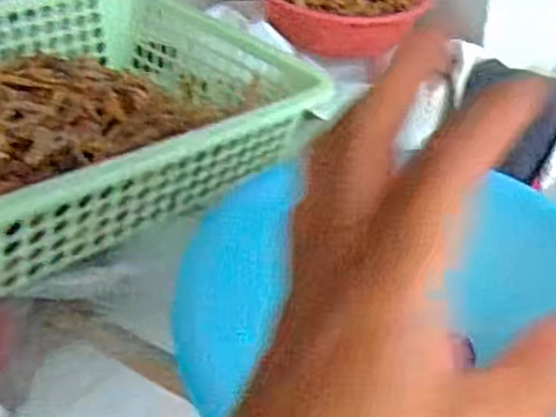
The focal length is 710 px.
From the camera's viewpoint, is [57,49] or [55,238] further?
[57,49]

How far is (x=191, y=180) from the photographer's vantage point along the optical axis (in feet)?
1.542

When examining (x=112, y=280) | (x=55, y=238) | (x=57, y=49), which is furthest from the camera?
(x=57, y=49)

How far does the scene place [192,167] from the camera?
1.516ft

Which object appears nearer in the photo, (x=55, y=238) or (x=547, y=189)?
(x=55, y=238)

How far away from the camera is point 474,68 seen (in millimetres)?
667

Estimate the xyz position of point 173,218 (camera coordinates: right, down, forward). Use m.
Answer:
(-0.065, 0.005, 0.479)

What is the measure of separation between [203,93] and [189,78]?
0.069 ft

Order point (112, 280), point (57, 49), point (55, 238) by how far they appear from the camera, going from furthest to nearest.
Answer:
point (57, 49) → point (112, 280) → point (55, 238)

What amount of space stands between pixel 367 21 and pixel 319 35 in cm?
5.0

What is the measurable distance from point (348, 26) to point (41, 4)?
0.249 meters

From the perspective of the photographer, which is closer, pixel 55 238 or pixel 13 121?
pixel 55 238

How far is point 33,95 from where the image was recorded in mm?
497

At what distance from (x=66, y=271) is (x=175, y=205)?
0.080m

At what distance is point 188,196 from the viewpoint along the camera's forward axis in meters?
0.480

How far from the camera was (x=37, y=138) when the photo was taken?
453mm

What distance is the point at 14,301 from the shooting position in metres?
0.403

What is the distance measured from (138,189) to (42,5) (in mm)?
239

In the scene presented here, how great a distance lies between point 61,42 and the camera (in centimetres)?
61.3

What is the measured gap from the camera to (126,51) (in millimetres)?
639

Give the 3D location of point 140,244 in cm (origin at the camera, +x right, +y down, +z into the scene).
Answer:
(-8.3, 2.2, 46.7)

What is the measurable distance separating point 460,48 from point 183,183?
0.327m

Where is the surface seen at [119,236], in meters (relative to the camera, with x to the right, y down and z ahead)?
(-0.092, 0.016, 0.452)
